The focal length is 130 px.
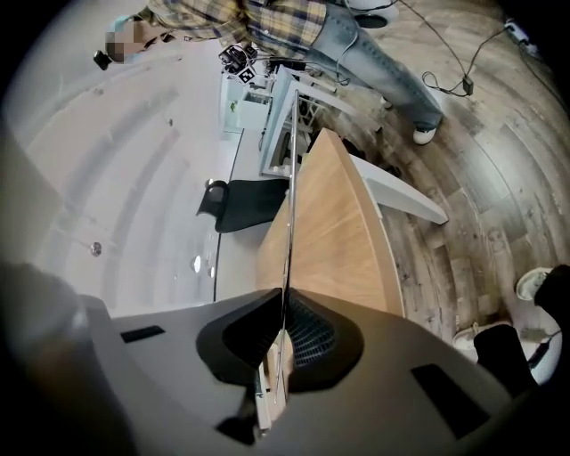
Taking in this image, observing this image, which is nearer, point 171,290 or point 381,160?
point 381,160

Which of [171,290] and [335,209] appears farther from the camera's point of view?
[171,290]

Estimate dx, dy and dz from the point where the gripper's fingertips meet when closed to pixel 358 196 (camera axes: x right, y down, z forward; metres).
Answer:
(0.080, -0.081, 0.019)

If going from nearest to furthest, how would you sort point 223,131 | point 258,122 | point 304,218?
1. point 304,218
2. point 258,122
3. point 223,131

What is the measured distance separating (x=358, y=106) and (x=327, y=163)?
1454 millimetres

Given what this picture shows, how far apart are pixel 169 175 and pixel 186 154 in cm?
131.2

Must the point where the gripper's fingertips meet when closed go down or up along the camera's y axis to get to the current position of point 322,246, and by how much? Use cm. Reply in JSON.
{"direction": "up", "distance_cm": 2.4}

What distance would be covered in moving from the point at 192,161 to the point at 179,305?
569.1 cm

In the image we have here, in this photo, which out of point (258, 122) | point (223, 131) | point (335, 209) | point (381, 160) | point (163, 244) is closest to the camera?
point (335, 209)

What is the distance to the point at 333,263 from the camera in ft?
0.49

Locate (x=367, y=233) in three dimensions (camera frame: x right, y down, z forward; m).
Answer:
(0.072, 0.009, 0.108)

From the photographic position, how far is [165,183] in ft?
11.22

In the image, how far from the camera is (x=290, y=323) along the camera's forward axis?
0.09m

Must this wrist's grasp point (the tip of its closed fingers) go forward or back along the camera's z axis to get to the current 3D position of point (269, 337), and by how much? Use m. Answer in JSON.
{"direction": "back", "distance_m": 0.024}

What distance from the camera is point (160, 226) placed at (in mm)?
3340

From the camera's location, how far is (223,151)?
4.90 m

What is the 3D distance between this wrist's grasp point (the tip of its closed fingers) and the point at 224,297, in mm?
768

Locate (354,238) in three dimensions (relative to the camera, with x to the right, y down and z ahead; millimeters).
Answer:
(67, 14, 122)

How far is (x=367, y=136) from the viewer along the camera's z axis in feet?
2.98

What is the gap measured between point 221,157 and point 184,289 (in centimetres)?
558.5

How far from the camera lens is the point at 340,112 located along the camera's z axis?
1.23 metres

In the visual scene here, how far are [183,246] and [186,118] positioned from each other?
470.8 cm

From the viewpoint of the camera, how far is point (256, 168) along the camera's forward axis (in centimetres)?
120.6

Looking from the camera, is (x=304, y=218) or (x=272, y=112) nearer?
(x=304, y=218)

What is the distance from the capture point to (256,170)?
1.20 meters

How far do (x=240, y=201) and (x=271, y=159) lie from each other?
1.558 ft

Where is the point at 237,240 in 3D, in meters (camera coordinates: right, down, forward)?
(-0.319, 0.112, 0.856)
